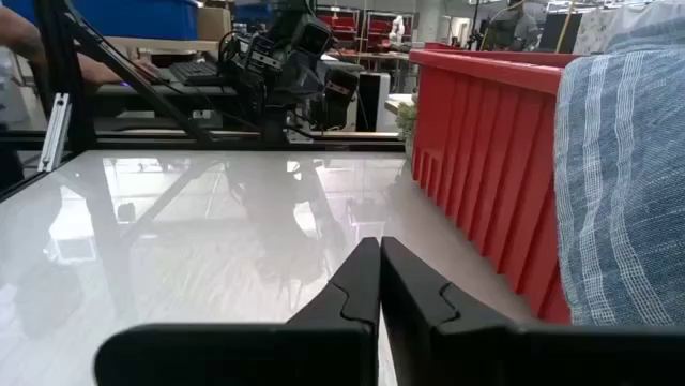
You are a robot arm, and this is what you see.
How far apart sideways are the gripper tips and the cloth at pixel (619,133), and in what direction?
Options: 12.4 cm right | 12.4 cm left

12.4 cm right

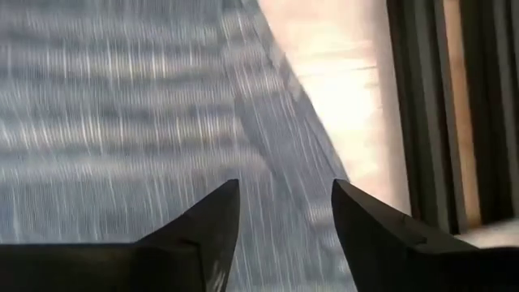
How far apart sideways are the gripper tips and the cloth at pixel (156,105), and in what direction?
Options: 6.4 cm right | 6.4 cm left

6.4 cm left

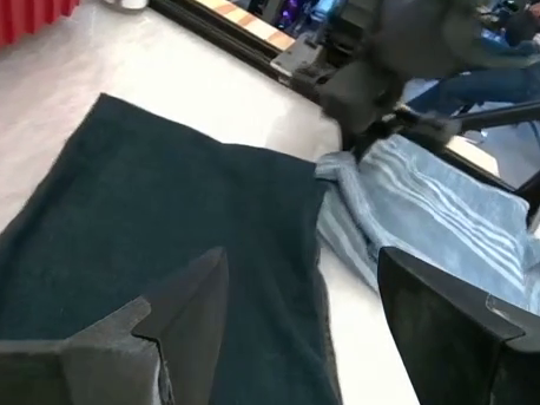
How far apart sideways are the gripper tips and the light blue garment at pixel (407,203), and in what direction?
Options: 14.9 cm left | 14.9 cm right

14.9 cm right

